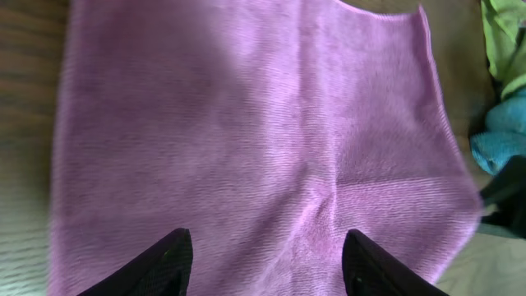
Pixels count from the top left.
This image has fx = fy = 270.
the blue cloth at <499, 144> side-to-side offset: Right by 33 centimeters.
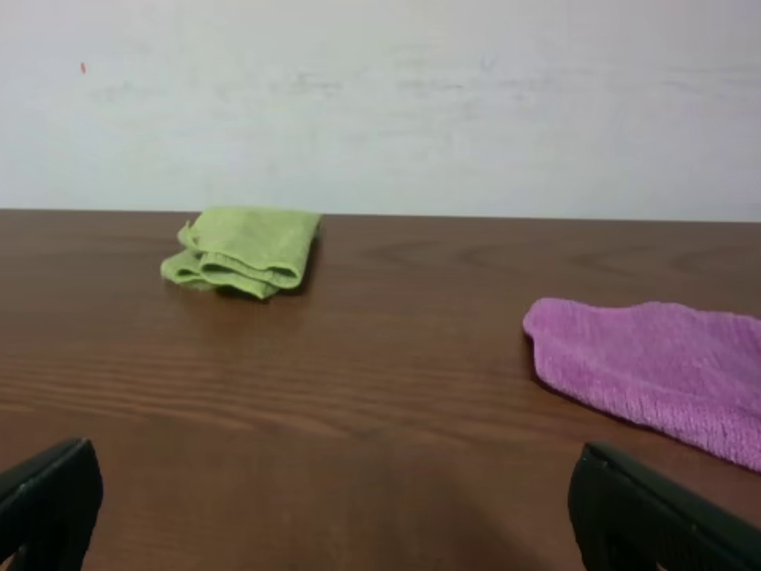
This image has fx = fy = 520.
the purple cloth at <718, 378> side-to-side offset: Right by 27 centimeters.
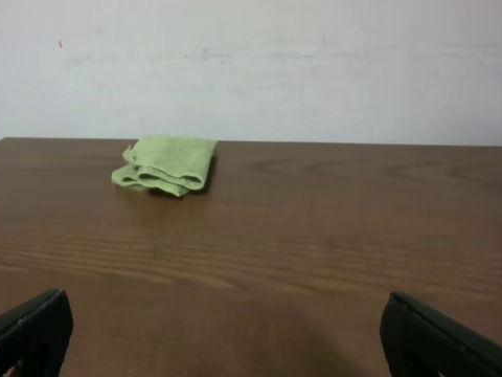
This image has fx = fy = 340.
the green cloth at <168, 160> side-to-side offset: Left by 8 centimeters.
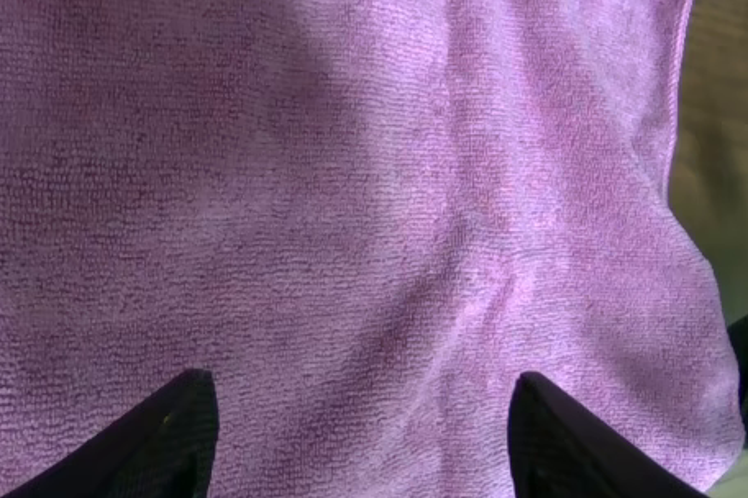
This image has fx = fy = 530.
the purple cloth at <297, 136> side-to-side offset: Left by 2 centimeters.
